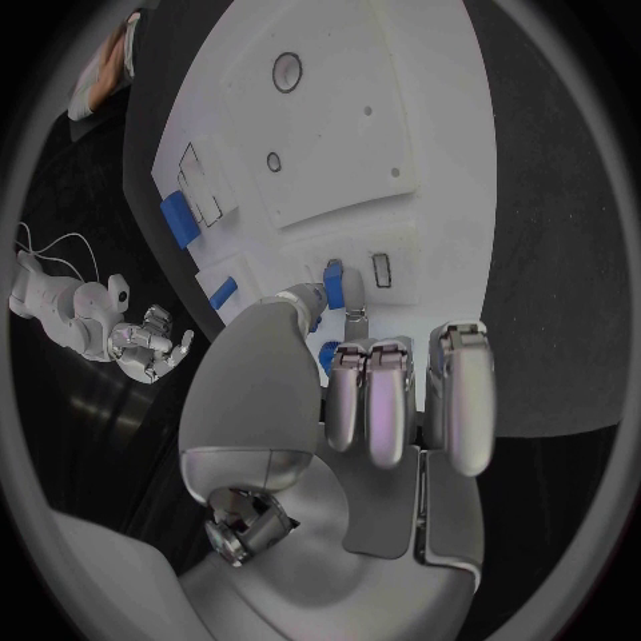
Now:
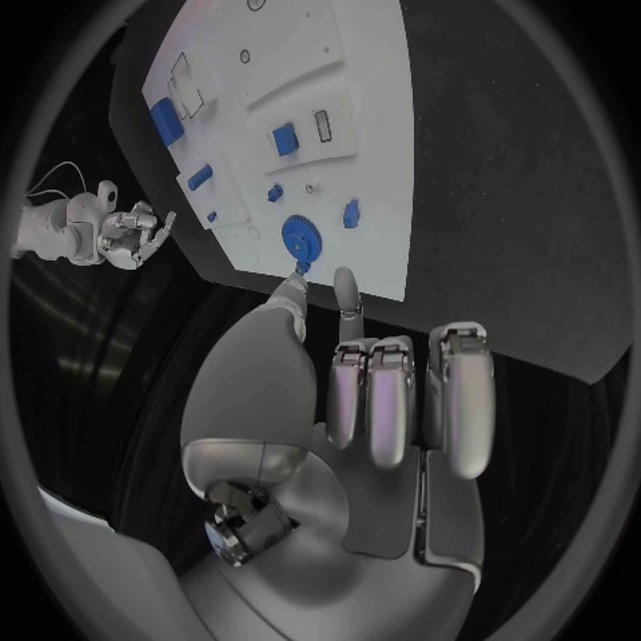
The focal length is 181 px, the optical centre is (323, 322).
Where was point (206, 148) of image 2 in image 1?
[228, 258]
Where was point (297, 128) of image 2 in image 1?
[346, 267]
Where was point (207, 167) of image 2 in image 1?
[231, 281]
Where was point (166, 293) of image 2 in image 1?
[186, 362]
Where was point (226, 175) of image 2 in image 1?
[254, 295]
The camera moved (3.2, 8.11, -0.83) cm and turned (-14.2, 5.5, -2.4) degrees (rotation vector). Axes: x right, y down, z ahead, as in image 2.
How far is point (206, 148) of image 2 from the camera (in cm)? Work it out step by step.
Same point in image 1: (228, 258)
Lens distortion: too large to triangulate
Depth by eye ≈ 17.1 cm
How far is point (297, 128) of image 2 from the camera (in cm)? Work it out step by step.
Same point in image 1: (346, 267)
Lens distortion: too large to triangulate
Depth by eye ≈ 13.2 cm
